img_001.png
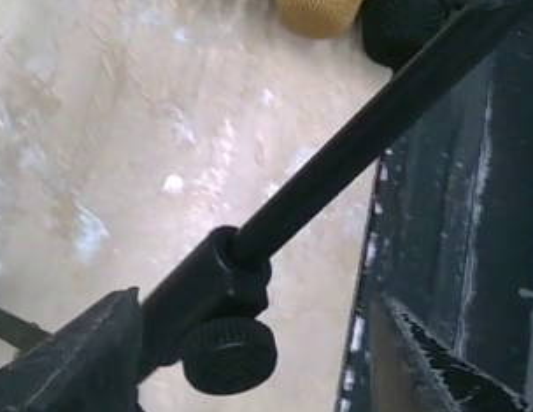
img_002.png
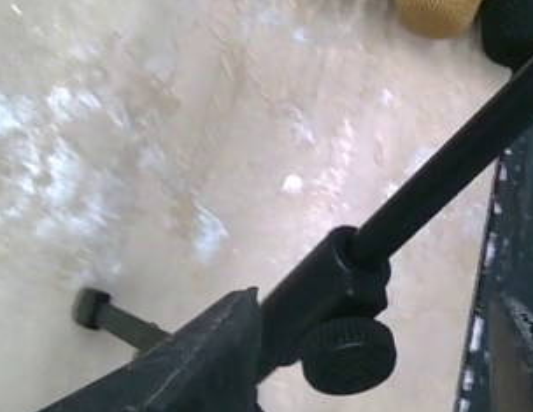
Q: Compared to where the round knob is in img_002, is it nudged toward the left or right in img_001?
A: left
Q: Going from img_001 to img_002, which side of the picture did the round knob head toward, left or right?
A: right
